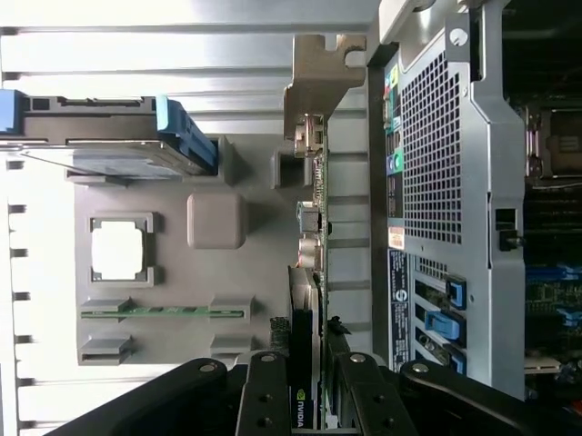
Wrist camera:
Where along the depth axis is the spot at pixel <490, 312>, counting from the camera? about 165 mm
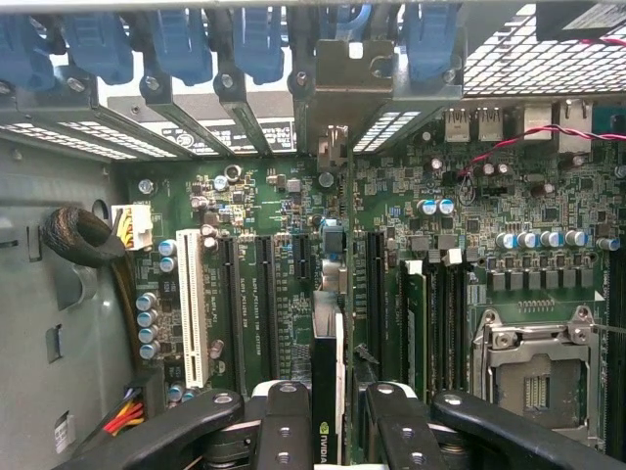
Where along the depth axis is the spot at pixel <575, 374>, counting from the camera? about 225 mm
